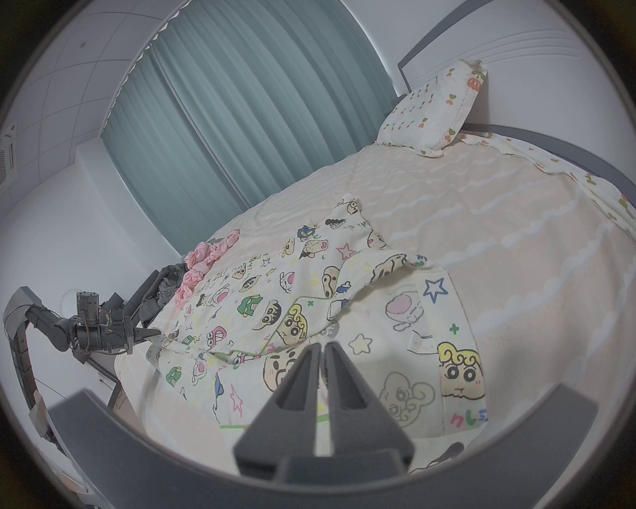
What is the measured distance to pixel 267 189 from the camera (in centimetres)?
155.4

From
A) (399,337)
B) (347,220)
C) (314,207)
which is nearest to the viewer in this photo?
(399,337)

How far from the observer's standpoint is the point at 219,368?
18.5cm

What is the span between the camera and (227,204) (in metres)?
1.675

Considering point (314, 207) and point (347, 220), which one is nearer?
point (347, 220)

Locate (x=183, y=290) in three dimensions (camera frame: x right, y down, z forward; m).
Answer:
(-0.520, 0.136, 0.550)

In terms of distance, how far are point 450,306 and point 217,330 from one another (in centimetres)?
33.4

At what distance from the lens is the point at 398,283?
0.166 meters

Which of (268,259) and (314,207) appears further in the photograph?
(314,207)

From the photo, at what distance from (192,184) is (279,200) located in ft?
4.516

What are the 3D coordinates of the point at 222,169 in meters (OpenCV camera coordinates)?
(-0.933, -0.834, 1.449)

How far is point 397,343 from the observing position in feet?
0.406

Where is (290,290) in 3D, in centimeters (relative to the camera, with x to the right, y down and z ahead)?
(-4.2, 5.5, 25.9)

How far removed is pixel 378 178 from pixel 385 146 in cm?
50.1

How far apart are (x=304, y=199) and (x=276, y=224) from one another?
0.174 m

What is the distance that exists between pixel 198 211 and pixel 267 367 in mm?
2198

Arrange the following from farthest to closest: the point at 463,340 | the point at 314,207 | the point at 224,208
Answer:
the point at 224,208 → the point at 314,207 → the point at 463,340

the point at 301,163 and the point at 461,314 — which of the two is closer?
the point at 461,314

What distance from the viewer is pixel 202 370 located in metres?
0.195

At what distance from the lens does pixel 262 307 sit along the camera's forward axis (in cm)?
25.0

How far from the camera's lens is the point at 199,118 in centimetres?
113.0

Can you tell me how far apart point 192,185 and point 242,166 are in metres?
0.697

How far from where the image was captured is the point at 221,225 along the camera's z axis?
1.844m
